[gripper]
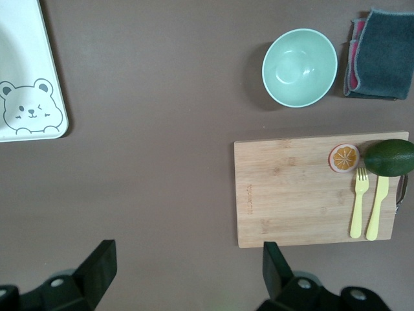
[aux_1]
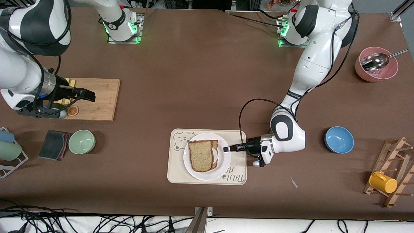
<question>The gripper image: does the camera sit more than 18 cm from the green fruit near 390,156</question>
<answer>Yes.</answer>
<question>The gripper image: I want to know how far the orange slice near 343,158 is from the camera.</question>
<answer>47.9 cm.</answer>
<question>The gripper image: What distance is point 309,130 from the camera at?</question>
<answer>48.3 cm.</answer>
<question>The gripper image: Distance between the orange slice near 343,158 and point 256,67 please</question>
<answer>24.0 cm.</answer>
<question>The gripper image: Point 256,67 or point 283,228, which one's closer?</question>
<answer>Point 256,67.</answer>
